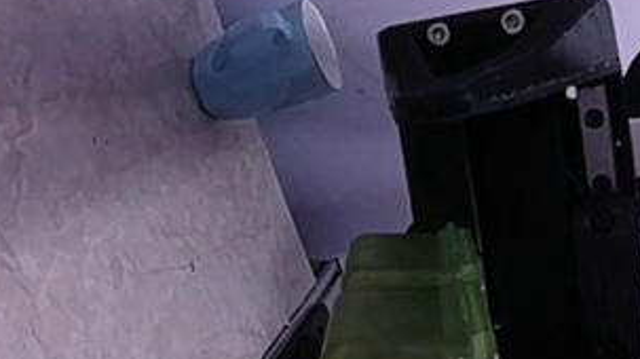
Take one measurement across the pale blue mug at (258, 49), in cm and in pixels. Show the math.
True size: about 8.0 cm
Opposite edges: (247, 17), (278, 109)
Size in pixels = sqrt((278 - 247)^2 + (109 - 17)^2) = 97 px
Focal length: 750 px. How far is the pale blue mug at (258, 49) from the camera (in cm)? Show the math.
Depth = focal length * true size / size in pixels = 750 * 8.0 / 97 = 61.9 cm
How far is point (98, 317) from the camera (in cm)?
37.9
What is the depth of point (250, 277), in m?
0.60
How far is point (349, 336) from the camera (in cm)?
9.9
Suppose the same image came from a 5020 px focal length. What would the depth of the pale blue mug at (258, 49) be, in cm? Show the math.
Depth = focal length * true size / size in pixels = 5020 * 8.0 / 97 = 414.0 cm
